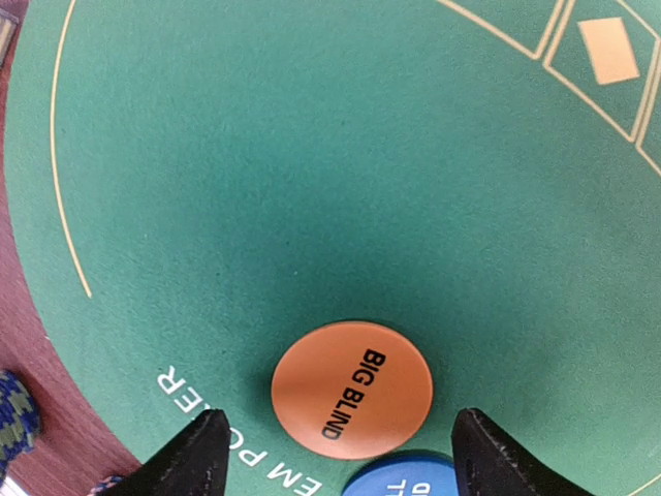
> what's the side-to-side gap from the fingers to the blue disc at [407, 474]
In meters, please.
Should be 0.023 m right.
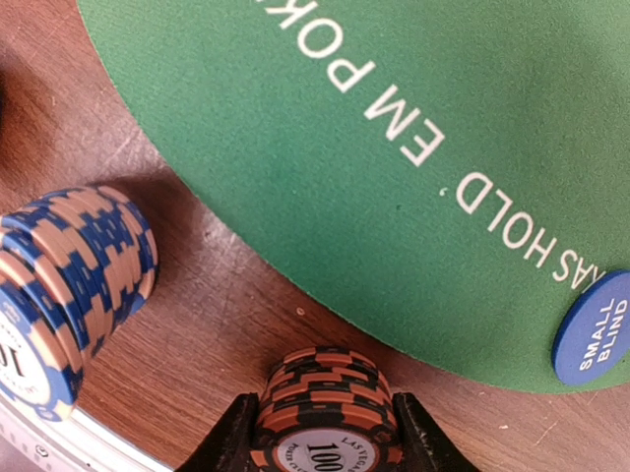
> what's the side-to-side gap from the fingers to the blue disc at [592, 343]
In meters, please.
Should be 0.097 m right.
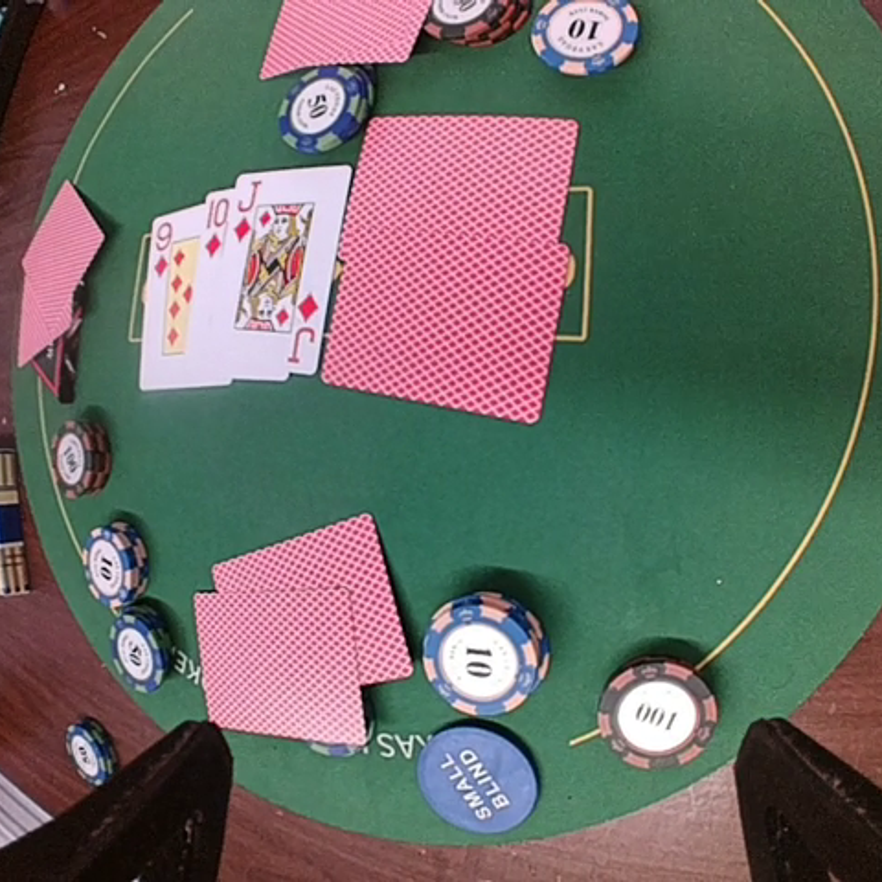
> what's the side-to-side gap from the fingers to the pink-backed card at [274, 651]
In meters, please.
Should be 0.085 m left.
